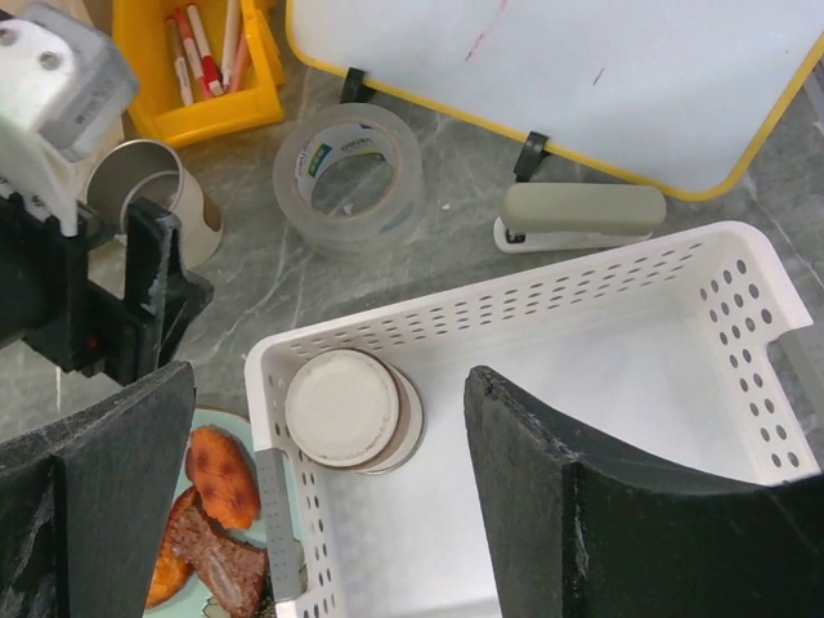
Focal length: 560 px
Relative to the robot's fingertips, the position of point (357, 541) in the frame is lower.
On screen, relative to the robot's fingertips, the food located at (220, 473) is lower.
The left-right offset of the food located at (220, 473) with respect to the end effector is 3in to the left.
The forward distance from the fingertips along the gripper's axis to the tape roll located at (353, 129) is 11in.
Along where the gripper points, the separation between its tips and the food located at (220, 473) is 3in.
